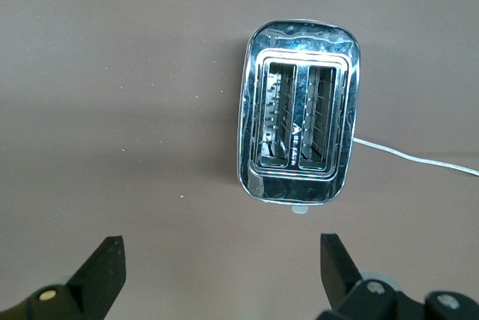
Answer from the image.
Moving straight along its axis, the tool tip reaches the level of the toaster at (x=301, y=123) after 28 cm.
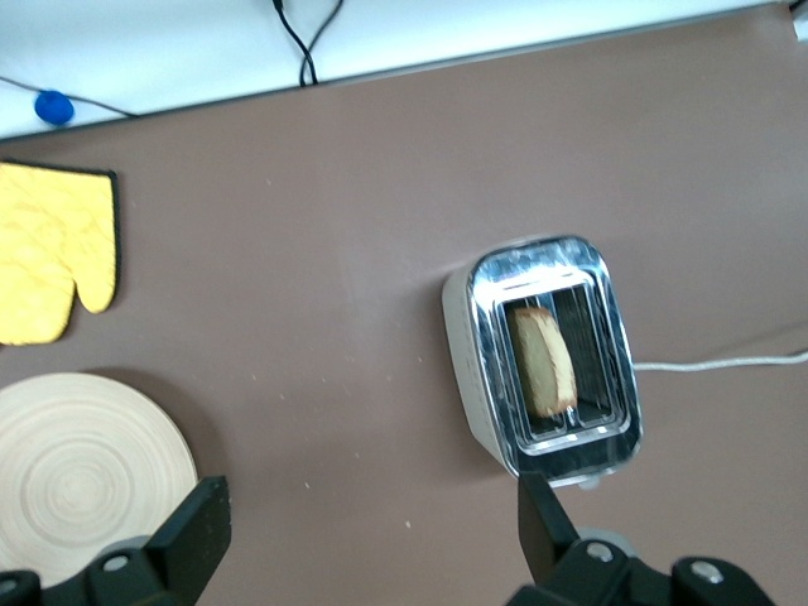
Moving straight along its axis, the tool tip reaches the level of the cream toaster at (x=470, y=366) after 36 cm.
